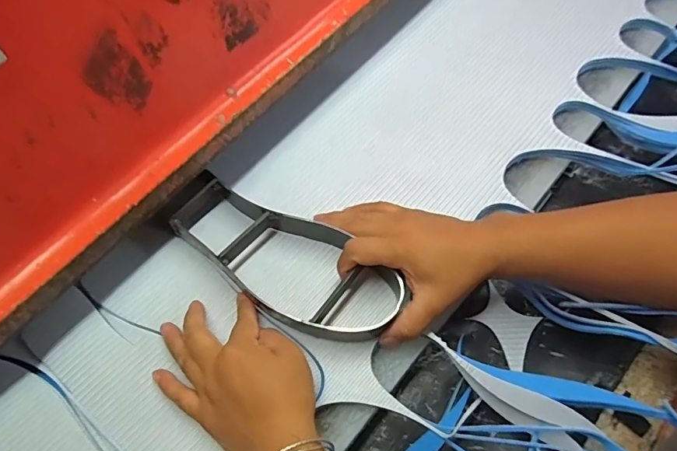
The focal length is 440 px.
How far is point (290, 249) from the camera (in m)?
0.384
